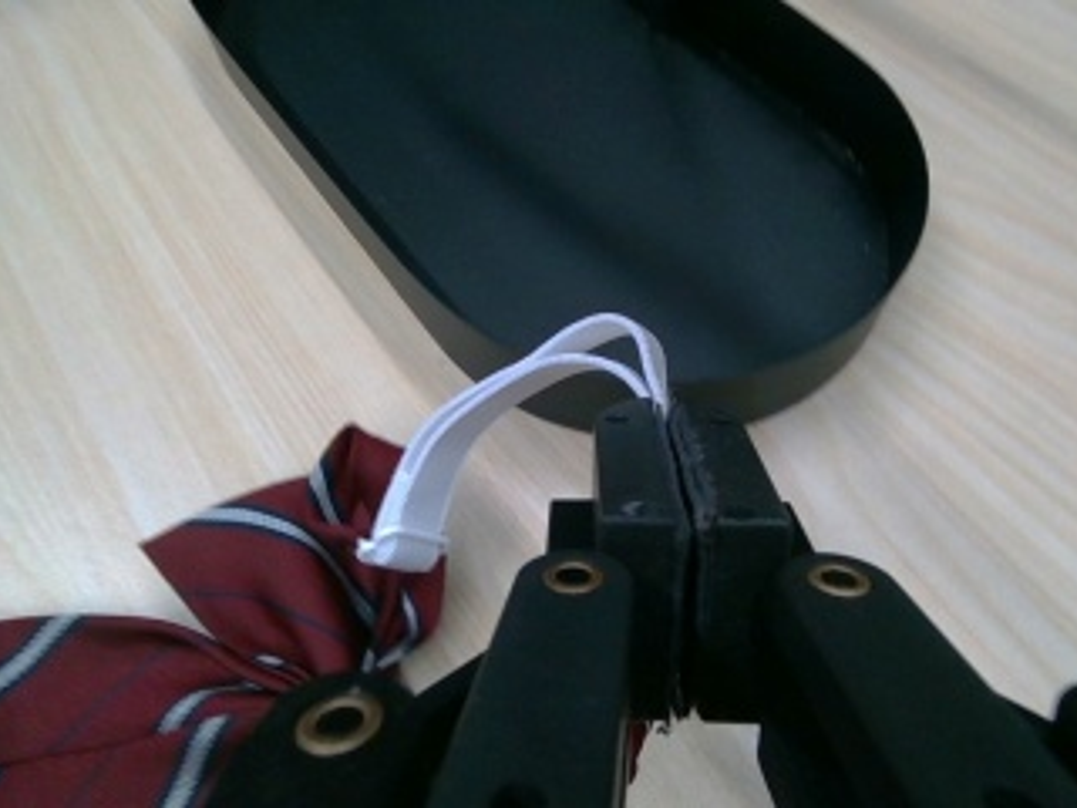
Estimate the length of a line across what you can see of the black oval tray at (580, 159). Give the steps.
Real span: about 16.3 cm
Opposite edges: (341, 210), (923, 210)
Apparent span = 923 - 341 = 582 px
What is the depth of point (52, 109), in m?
0.257
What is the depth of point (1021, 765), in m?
0.049
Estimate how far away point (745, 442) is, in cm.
9.4
